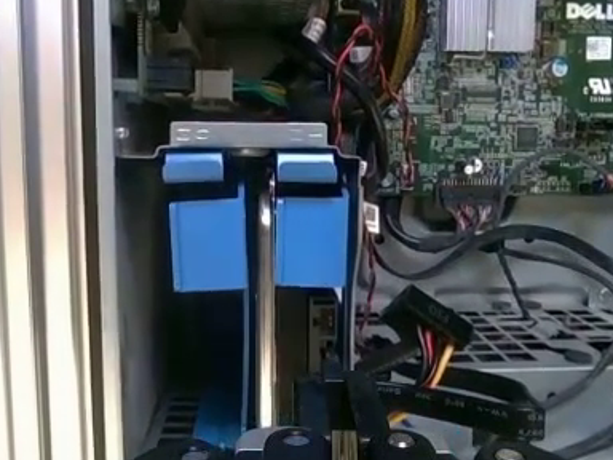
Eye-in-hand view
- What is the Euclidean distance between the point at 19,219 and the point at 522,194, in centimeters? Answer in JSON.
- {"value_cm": 26.5}
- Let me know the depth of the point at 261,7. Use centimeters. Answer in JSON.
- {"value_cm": 25.8}
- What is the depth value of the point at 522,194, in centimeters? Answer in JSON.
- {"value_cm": 32.5}
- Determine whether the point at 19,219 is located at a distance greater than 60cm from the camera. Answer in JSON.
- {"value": false}
